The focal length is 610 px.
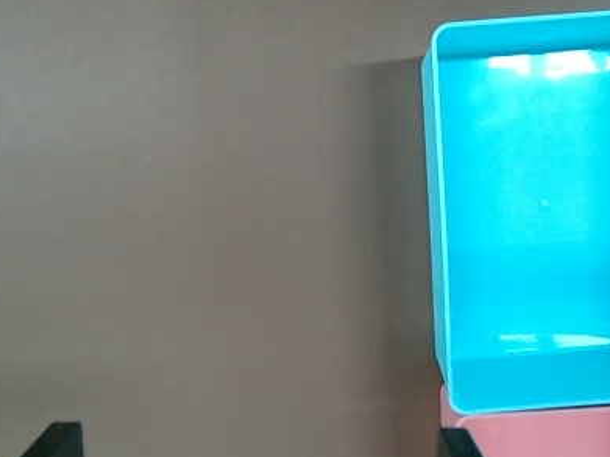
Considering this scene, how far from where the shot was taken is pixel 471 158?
0.58 metres

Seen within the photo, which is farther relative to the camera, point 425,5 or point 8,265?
point 8,265

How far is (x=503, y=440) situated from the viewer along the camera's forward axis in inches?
24.09

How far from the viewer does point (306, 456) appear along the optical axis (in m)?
0.62

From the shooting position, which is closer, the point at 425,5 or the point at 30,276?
the point at 425,5

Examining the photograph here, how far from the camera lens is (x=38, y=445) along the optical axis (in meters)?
0.14

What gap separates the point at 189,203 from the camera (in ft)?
1.93

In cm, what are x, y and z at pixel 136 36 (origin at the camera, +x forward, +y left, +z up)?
(57.0, 16.0, 18.3)

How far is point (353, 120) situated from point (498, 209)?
166mm

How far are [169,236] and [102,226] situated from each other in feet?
0.22

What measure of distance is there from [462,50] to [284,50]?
6.49 inches

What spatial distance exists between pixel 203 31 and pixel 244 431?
1.305 ft

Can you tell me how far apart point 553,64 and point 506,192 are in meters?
0.13

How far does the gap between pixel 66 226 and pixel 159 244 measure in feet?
0.31

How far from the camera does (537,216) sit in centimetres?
58.8

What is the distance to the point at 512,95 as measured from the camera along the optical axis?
57.4 centimetres

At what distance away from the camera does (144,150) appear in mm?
584

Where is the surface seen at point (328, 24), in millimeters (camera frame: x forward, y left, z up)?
(567, -22, 193)

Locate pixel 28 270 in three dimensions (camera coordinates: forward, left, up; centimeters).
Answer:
(60.0, 27.6, -4.2)

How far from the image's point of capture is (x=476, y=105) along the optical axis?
1.890 ft
